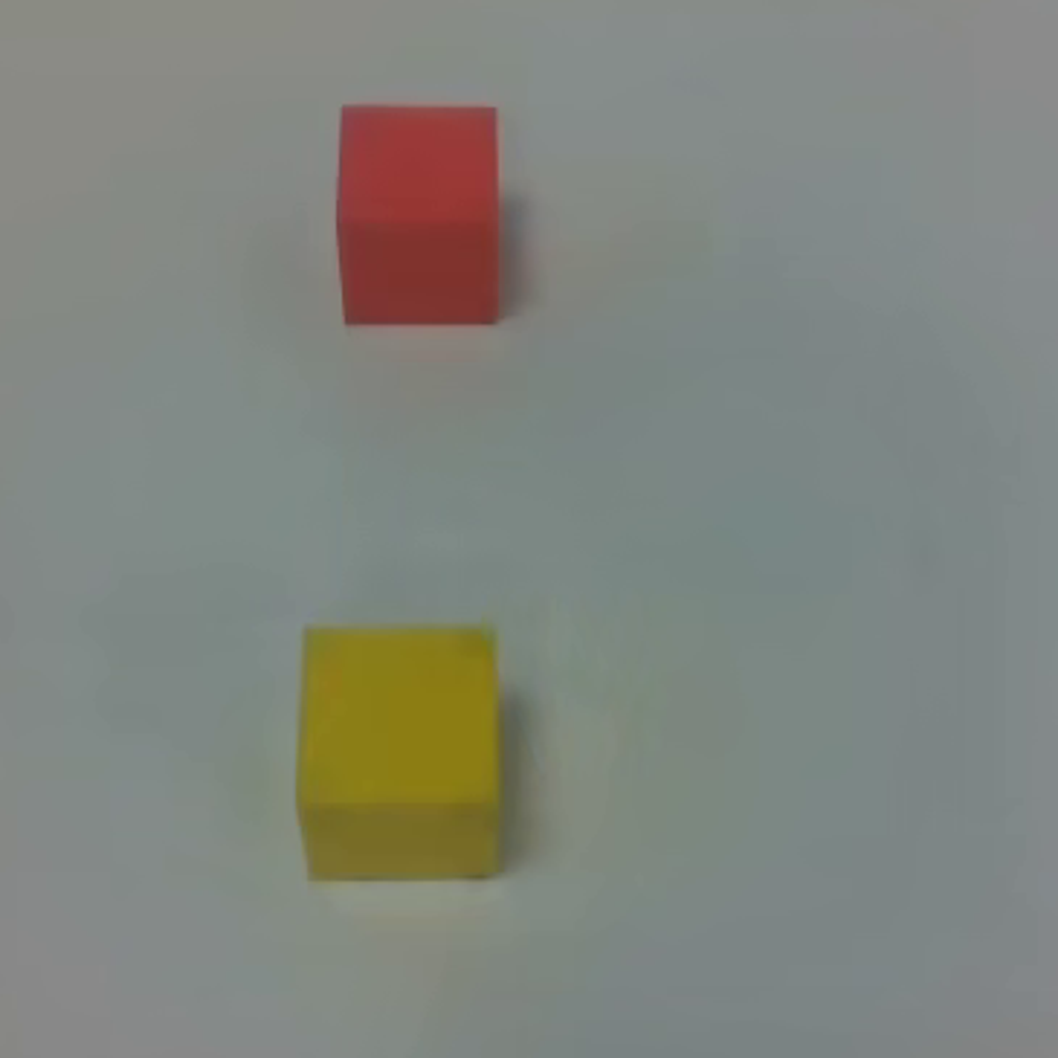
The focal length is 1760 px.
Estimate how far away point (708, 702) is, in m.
0.401
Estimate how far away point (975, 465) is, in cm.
44.3
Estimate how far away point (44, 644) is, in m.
0.406
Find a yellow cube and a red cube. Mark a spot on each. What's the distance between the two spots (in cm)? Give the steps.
Yellow cube: at (398, 749), depth: about 35.0 cm
Red cube: at (418, 207), depth: about 43.2 cm
Difference in the image plane: about 12.3 cm
Depth difference = 43.2 - 35.0 = 8.2 cm
Distance = sqrt(difference in the image plane^2 + depth difference^2) = sqrt(12.3^2 + 8.2^2) = 14.8 cm
